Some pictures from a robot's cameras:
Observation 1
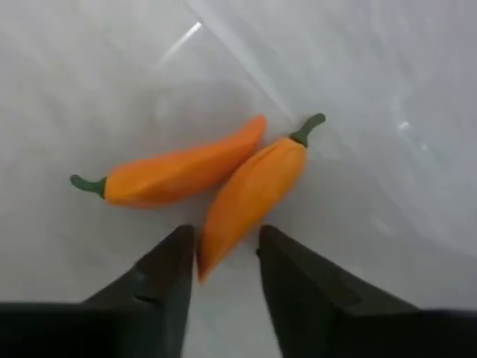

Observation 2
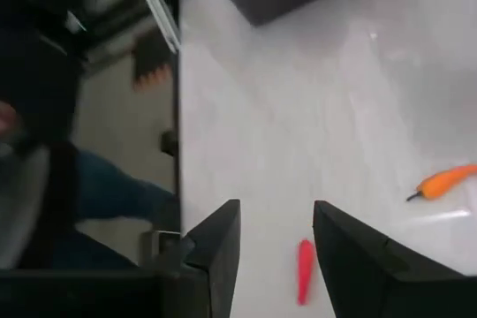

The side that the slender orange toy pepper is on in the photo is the right.
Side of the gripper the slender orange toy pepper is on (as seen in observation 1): left
